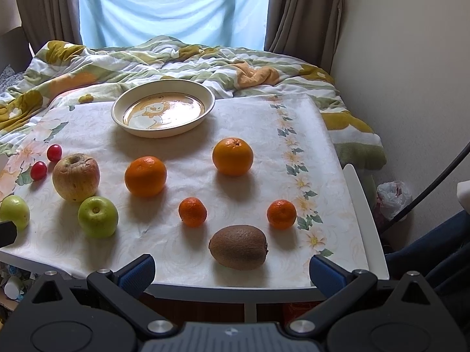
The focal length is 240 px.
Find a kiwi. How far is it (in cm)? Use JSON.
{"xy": [238, 248], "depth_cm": 23.9}
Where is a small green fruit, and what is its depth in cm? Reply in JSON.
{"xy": [98, 217], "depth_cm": 23.9}
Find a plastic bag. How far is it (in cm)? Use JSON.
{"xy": [393, 195], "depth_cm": 70.0}
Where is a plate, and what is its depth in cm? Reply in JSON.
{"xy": [166, 107], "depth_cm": 43.8}
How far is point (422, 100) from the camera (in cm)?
57.4
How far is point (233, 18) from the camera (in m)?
1.234
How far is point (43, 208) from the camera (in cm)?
28.2
